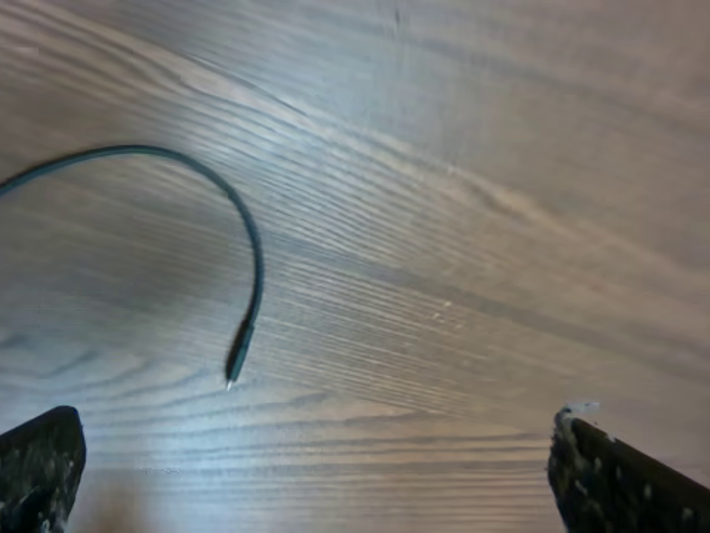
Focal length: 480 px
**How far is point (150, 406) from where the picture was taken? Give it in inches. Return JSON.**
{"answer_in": 10.8}

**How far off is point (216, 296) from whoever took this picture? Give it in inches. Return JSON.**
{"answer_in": 10.7}

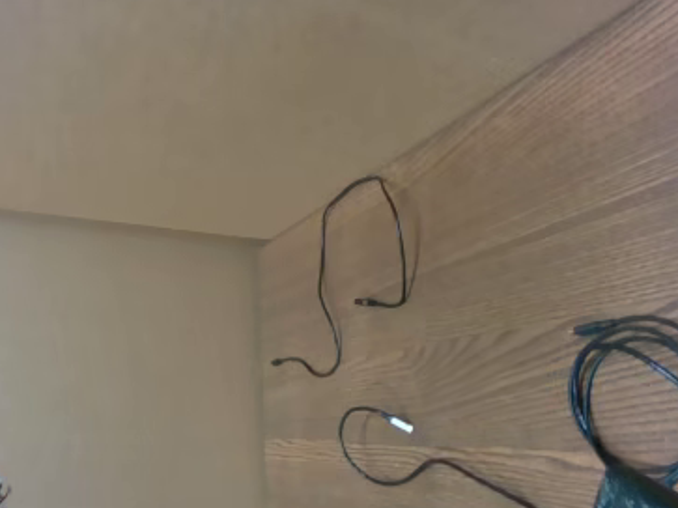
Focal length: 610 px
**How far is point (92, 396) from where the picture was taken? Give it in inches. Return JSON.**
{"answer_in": 39.0}

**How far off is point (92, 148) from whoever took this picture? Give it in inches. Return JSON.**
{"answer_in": 29.6}

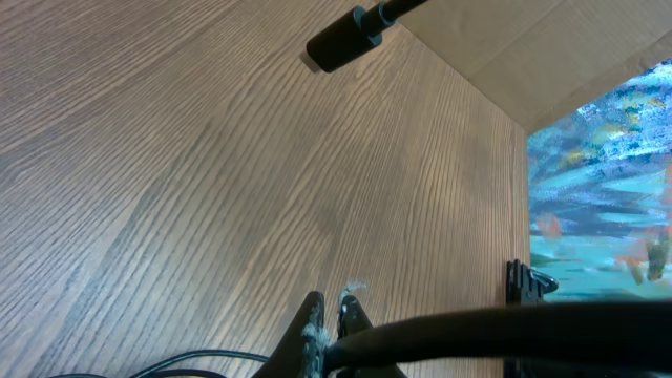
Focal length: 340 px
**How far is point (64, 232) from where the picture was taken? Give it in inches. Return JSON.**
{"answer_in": 10.9}

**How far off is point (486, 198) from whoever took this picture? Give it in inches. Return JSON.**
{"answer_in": 23.7}

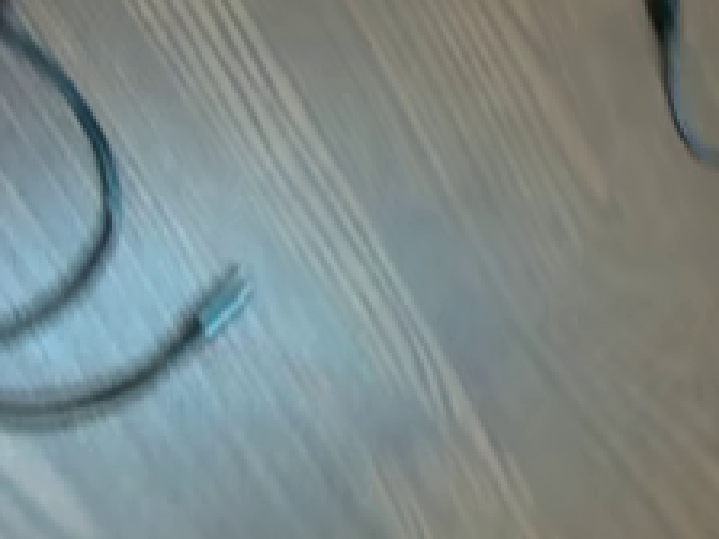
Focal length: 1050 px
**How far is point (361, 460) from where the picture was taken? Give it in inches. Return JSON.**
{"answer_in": 19.3}

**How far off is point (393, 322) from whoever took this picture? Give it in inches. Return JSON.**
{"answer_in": 19.2}

